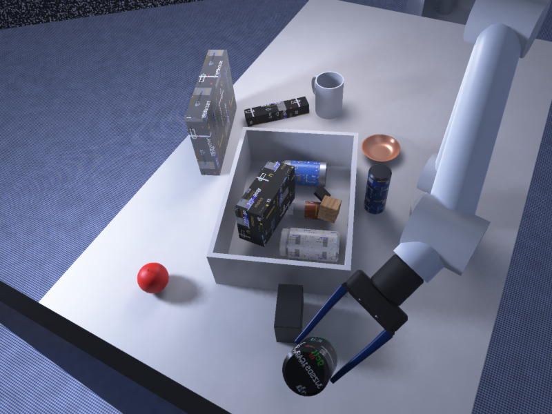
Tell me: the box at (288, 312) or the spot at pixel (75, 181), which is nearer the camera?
the box at (288, 312)
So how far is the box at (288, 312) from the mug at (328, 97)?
0.67 meters
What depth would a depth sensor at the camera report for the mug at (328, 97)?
1.29 meters
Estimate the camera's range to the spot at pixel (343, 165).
1.23 meters
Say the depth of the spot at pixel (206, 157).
1.19 meters
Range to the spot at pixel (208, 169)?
1.23 meters
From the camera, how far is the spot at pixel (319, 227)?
1.11 meters
